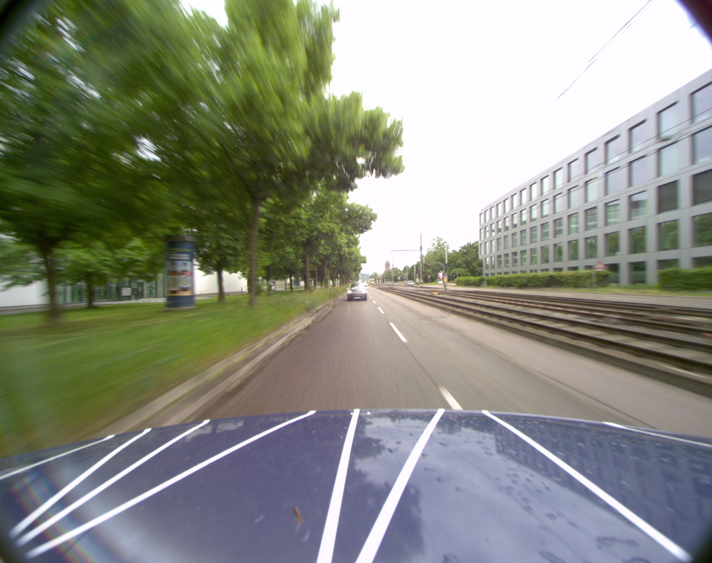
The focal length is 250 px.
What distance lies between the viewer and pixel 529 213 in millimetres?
41698

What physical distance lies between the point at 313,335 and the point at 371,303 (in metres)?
11.3

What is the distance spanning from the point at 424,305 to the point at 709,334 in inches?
430

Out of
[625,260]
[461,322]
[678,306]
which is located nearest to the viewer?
[461,322]

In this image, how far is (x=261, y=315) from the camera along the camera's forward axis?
26.8 feet

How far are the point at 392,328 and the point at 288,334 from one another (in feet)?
12.0

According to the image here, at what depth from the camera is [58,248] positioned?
8919mm

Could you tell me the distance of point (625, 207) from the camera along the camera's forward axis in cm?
2670

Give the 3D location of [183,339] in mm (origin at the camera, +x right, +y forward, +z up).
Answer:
(-2726, 3910, -869)

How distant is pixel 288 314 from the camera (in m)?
9.39

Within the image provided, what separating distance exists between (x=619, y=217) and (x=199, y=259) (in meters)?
43.0

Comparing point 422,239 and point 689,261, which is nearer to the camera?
point 689,261

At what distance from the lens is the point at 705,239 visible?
45265 mm

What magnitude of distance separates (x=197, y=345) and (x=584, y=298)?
24.2 meters

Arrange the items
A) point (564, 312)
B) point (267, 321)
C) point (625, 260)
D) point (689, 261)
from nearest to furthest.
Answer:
point (267, 321), point (564, 312), point (689, 261), point (625, 260)

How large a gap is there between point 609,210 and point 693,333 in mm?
31907

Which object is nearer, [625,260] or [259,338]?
[259,338]

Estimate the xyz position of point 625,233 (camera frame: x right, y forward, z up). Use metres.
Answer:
(28.62, 26.69, 5.41)

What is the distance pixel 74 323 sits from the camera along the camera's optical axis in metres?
10.8

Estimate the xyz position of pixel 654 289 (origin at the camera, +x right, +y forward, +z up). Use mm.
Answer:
(22820, 19186, -395)

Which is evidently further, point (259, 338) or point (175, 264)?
point (175, 264)

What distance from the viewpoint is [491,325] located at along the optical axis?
26.8 ft

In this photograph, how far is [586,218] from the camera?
31.4m
